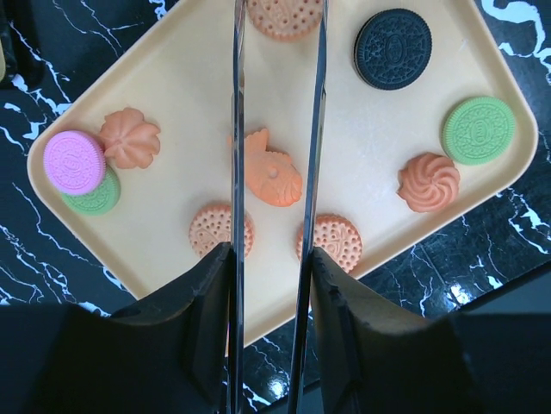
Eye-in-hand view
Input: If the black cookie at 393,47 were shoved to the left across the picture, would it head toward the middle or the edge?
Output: The middle
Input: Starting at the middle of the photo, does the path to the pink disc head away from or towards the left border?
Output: Towards
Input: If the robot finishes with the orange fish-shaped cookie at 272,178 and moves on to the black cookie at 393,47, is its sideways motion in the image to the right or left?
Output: Right
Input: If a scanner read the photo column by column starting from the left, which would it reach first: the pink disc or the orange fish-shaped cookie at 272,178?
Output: The pink disc
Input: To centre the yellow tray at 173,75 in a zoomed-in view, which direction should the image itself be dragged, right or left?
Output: Right
